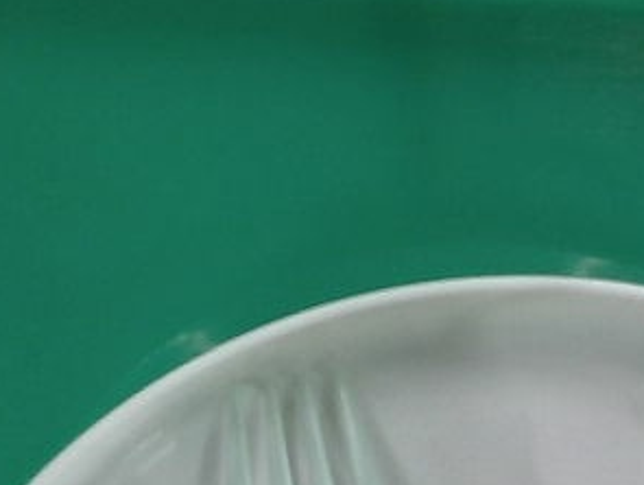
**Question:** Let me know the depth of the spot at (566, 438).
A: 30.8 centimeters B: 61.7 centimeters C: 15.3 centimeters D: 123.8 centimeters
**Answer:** C

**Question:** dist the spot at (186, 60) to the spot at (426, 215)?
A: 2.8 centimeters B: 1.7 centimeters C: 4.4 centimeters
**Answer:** C

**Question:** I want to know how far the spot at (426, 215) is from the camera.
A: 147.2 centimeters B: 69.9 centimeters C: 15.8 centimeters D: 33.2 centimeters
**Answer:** C

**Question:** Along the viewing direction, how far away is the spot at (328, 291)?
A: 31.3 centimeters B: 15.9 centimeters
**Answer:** B

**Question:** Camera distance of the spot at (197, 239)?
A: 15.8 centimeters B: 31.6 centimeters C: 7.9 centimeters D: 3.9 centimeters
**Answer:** A

